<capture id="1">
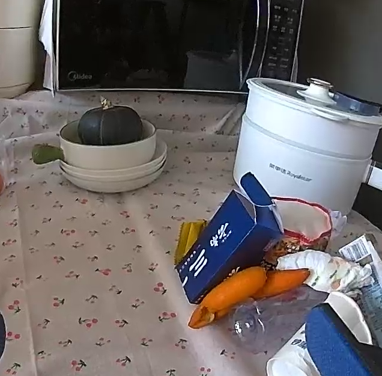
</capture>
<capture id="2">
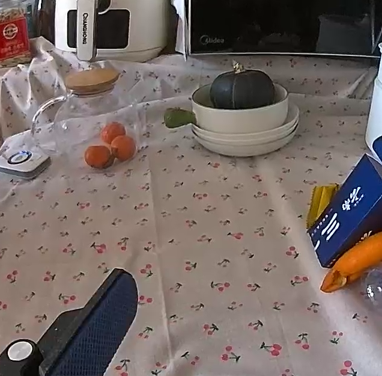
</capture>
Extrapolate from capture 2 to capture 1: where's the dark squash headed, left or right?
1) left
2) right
1)
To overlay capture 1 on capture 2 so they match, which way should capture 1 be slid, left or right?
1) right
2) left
1)
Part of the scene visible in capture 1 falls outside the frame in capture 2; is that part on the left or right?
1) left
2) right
2)
